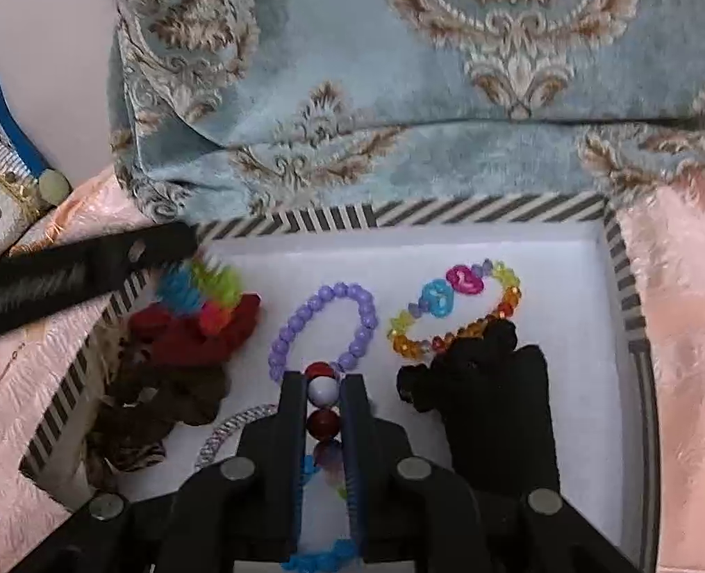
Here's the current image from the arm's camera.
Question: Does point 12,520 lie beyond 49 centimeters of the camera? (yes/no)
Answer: No

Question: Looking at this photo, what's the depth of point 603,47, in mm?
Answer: Approximately 233 millimeters.

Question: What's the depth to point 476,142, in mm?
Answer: The camera is 300 millimeters from point 476,142.

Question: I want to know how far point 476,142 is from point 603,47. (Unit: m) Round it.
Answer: approx 0.13 meters

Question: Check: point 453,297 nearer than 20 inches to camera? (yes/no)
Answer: Yes

